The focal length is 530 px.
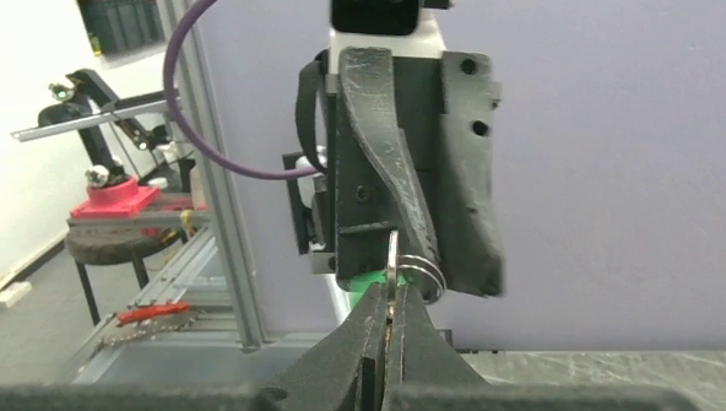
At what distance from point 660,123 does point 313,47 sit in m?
0.441

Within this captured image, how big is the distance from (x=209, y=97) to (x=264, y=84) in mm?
71

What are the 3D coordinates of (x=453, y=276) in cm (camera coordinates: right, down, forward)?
(3.1, 2.4, 17.9)

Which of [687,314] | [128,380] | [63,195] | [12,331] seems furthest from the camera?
[63,195]

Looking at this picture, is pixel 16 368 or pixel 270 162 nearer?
pixel 270 162

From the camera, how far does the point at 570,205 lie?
2.276ft

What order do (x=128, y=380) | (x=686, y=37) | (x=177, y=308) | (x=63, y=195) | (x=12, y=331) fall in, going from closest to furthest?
(x=686, y=37), (x=128, y=380), (x=177, y=308), (x=12, y=331), (x=63, y=195)

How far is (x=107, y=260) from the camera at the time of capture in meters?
1.406

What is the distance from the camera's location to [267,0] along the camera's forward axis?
65.7 cm

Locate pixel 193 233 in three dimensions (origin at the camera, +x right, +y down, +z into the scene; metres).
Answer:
(-0.393, 0.067, 1.281)

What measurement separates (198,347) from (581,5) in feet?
2.364

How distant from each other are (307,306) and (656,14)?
2.004ft

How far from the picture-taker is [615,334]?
757mm

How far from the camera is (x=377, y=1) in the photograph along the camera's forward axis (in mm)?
242

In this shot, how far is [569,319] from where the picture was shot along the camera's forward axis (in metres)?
0.760

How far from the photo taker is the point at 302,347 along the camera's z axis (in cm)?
81.3

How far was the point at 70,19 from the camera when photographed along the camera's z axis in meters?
3.357

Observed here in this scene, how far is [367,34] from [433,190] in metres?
0.089

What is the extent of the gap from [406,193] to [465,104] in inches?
2.40

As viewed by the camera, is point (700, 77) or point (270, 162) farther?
point (270, 162)

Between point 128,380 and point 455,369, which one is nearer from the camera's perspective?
point 455,369

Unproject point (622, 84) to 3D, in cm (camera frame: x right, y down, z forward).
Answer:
(31.5, -14.8, 62.5)

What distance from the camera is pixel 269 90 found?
0.699 metres
